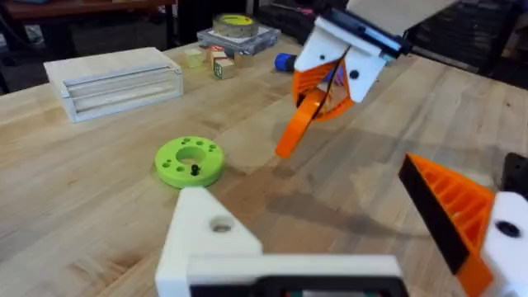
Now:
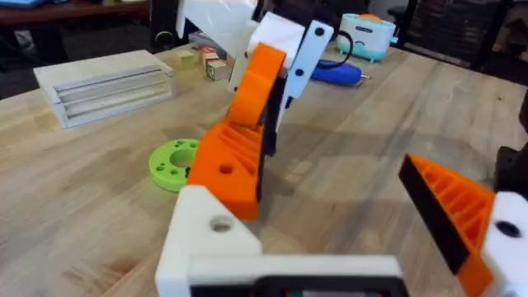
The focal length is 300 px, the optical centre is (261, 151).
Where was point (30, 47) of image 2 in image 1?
[40, 42]
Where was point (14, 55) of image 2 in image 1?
[24, 49]
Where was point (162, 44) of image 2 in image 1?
[171, 41]
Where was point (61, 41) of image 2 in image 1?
[71, 37]
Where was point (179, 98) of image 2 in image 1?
[186, 96]
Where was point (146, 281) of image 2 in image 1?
[149, 276]
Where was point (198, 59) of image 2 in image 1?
[206, 58]
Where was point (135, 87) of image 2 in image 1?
[143, 83]
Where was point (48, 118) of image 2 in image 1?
[56, 112]
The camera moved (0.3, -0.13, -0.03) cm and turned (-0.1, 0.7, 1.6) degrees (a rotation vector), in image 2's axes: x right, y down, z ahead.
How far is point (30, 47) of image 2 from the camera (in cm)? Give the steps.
In image 1: (40, 42)
Lens distortion: small
Without the rotation = (40, 42) rotated by (0.1, -0.7, -1.6) degrees = (31, 47)
Shift in x = 31 - 30 = 1 px, too small to triangulate
Depth by eye ≈ 265.2 cm
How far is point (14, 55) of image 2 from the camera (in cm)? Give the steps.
In image 1: (24, 49)
Lens distortion: small
Without the rotation = (24, 49) rotated by (0.1, -0.7, -1.6) degrees = (15, 54)
Shift in x = 15 - 14 = 1 px, too small to triangulate
Depth by eye ≈ 251.2 cm
